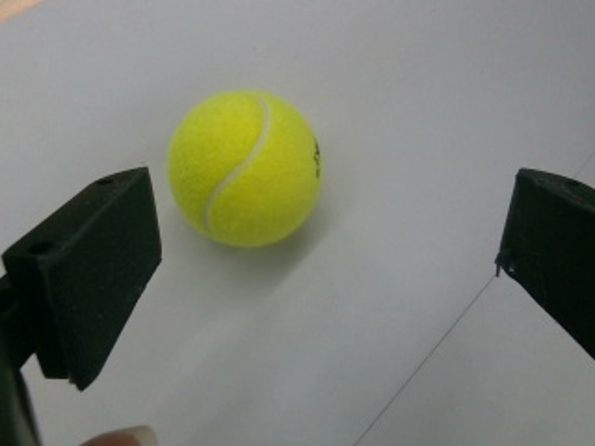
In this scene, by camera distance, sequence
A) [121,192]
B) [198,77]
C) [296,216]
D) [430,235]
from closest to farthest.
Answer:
[121,192]
[296,216]
[430,235]
[198,77]

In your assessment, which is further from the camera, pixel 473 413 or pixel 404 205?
pixel 404 205

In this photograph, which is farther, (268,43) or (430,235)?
(268,43)

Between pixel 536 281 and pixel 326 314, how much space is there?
0.364 ft

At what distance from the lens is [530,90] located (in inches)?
9.88

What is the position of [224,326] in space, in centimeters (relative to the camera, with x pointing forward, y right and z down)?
(17.9, -3.3, 4.6)

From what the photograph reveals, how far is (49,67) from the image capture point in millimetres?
228

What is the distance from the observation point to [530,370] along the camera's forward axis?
18.4 centimetres

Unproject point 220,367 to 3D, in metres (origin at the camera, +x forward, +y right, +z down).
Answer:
(0.173, -0.033, 0.062)

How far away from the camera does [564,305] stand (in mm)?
79

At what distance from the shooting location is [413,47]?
256 millimetres

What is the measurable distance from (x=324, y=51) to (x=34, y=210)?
18.3cm

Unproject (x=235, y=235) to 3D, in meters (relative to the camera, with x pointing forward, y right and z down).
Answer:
(0.158, -0.024, 0.005)

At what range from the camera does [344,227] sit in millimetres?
203

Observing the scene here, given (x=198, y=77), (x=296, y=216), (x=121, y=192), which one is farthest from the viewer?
(x=198, y=77)

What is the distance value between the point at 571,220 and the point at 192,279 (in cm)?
15.2

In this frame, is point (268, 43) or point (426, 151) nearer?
point (426, 151)

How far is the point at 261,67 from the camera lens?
0.238 metres

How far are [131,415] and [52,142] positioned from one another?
0.465ft

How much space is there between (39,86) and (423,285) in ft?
0.758

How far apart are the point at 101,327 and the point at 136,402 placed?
109 mm

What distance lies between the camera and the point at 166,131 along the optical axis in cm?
21.7

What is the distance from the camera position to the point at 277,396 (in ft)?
0.558
